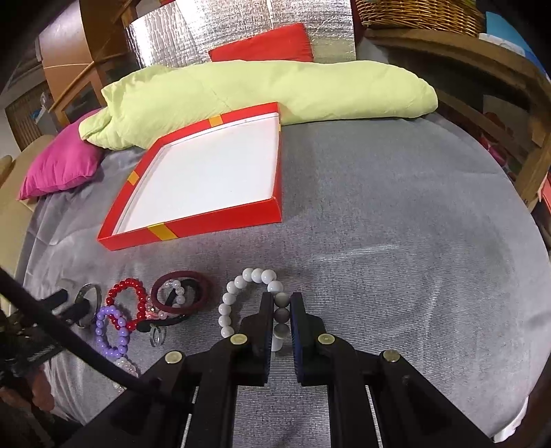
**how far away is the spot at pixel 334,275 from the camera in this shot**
16.0 cm

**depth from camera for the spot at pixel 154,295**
15.5 cm

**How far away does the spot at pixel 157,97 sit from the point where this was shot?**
30.5 cm

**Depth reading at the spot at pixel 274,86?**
30.8 cm

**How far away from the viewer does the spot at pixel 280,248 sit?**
18.3 cm

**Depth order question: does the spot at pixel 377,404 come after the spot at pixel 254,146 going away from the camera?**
nope

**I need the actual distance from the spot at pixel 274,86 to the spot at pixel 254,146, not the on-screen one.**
14.7 cm

